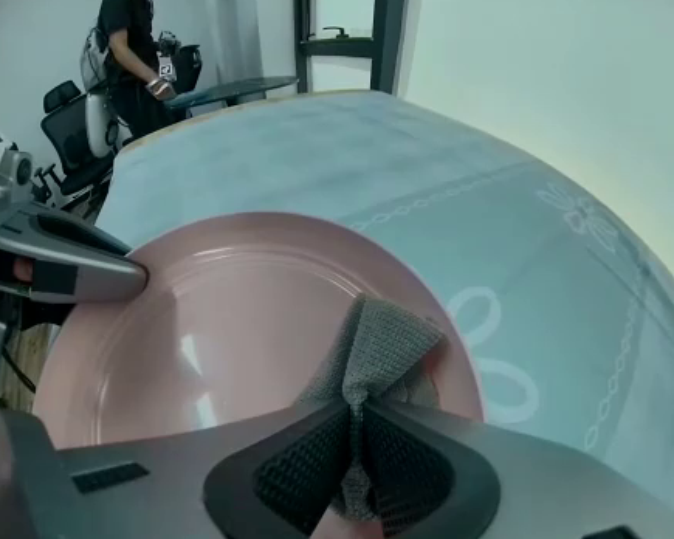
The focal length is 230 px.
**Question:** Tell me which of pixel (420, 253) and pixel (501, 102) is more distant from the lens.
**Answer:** pixel (501, 102)

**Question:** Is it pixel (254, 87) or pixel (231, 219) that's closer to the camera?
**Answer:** pixel (231, 219)

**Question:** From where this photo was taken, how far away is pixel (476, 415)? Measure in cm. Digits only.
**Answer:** 8.6

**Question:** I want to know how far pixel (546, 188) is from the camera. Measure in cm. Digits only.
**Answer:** 28.9

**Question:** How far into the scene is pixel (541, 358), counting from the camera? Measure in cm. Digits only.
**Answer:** 12.5

